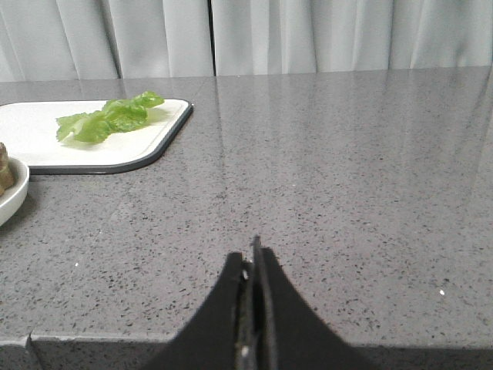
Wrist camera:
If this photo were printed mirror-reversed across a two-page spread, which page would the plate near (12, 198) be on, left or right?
Right.

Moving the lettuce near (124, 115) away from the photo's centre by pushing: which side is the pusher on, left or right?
Right.

